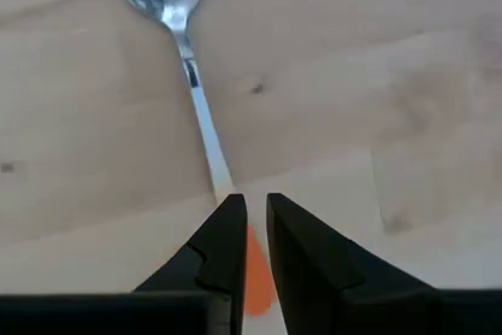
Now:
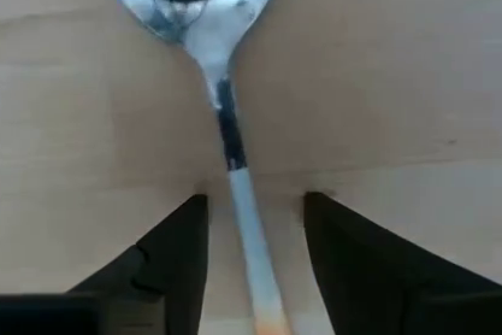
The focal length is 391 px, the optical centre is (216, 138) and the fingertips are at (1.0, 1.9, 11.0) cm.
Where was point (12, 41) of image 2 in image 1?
[49, 18]
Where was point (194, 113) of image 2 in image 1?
[167, 57]
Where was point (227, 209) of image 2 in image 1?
[191, 112]
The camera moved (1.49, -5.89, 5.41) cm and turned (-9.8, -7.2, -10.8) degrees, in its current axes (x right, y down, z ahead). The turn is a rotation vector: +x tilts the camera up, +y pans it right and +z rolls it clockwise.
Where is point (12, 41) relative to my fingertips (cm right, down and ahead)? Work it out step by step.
In image 1: (49, 18)
Lens distortion: small
Corrected for the turn = (49, 18) rotated by (9.8, 7.2, 10.8) degrees = (126, -79)
Parallax in y = -79 − 41 = -120 px
Pixels from centre = -79 − 138 = -217 px
Depth = (focal length × move down − pixels from centre × move ahead) / parallax = (391 × (-5.89) − (-217) × 5.41) / (-120) = (-2302.99 − (-1173.97)) / (-120) = -1129.02 / (-120) = 9.4 cm
Right of the camera = (x − centre x) × depth / focal length = (12 − 216) × 9.4 / 391 = -4.9 cm
Down from the camera = (y − centre y) × depth / focal length = (41 − 138) × 9.4 / 391 = -2.3 cm
Offset = (right, down, depth) − fingertips = (-4.9, -2.3, 9.4) − (1.0, 1.9, 11.0) = (-5.9, -4.2, -1.6) cm
Between the fingers? no
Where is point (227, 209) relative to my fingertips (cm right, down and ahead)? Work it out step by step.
In image 1: (191, 112)
Lens distortion: small
Corrected for the turn = (191, 112) rotated by (9.8, 7.2, 10.8) degrees = (252, 44)
Parallax in y = 44 − 209 = -165 px
Pixels from centre = 44 − 138 = -94 px
Depth = (focal length × move down − pixels from centre × move ahead) / parallax = (391 × (-5.89) − (-94) × 5.41) / (-165) = (-2302.99 − (-508.54)) / (-165) = -1794.45 / (-165) = 10.9 cm
Right of the camera = (x − centre x) × depth / focal length = (227 − 216) × 10.9 / 391 = 0.3 cm
Down from the camera = (y − centre y) × depth / focal length = (209 − 138) × 10.9 / 391 = 2.0 cm
Offset = (right, down, depth) − fingertips = (0.3, 2.0, 10.9) − (1.0, 1.9, 11.0) = (-0.7, 0.1, -0.1) cm
Between the fingers? yes
